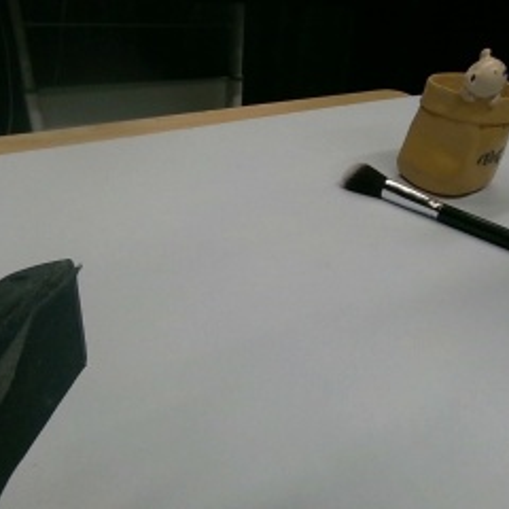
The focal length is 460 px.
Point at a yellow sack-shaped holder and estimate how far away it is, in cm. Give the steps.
Location: (459, 134)
Endpoints: (416, 116), (503, 150)
Apparent size = √((503 − 416)² + (150 − 116)²) = 93 px
Actual size ≈ 7.1 cm
Depth = focal length × actual size ÷ apparent size = 460 × 7.1 ÷ 93 = 35.1 cm
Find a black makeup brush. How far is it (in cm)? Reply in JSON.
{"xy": [367, 183], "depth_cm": 35.2}
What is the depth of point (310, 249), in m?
0.292
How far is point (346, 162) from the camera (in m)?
0.413
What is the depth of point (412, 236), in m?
0.313
